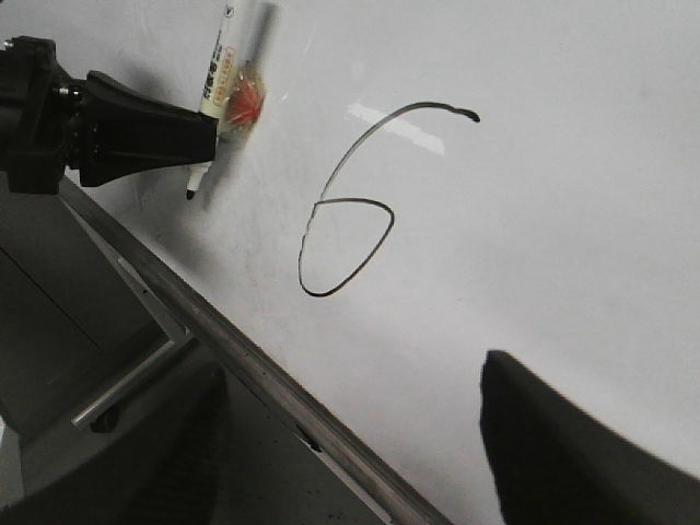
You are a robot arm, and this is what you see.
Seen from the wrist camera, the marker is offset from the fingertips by 66 mm to the left.
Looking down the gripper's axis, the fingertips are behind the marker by 243 mm.
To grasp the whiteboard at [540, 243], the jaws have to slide right.
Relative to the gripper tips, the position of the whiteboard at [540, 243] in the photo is higher.
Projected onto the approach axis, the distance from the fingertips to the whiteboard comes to 109 mm.
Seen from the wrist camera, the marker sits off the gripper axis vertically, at 85 mm up.
